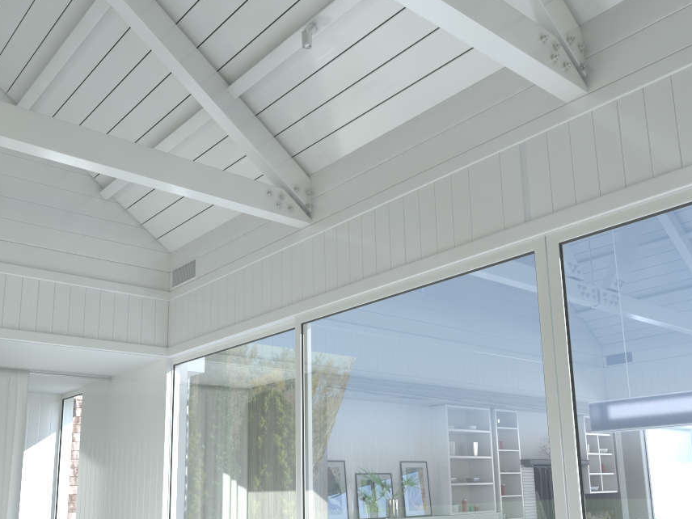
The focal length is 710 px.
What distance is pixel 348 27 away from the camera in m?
4.52

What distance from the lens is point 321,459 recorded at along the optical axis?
4860 millimetres

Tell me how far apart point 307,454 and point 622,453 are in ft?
7.92

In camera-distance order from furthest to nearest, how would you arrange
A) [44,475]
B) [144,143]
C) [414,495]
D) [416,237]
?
1. [44,475]
2. [144,143]
3. [416,237]
4. [414,495]

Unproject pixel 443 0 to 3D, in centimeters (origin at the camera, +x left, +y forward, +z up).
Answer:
(-40, 307, 106)

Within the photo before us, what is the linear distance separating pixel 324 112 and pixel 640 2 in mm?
2159

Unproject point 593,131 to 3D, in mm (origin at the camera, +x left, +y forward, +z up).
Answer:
(-1253, 3679, 642)

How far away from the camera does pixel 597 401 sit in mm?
3369

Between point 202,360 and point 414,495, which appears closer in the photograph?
point 414,495

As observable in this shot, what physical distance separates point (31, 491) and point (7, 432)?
1988 mm

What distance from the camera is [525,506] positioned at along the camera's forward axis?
3545 millimetres

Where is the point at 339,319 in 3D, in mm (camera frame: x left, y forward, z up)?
(43, 4994, -424)

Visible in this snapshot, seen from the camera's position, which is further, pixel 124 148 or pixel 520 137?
pixel 124 148

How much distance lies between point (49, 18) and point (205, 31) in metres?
1.44

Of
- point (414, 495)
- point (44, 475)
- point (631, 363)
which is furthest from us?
point (44, 475)

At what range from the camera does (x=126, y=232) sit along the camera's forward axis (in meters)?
6.94

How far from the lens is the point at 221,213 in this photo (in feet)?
20.9

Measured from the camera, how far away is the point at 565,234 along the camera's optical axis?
3.69 m

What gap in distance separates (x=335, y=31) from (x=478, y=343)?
2123 millimetres

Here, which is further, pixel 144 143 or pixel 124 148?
pixel 144 143

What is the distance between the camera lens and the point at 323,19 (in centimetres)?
447

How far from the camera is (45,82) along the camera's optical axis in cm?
607

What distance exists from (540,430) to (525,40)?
1899 millimetres
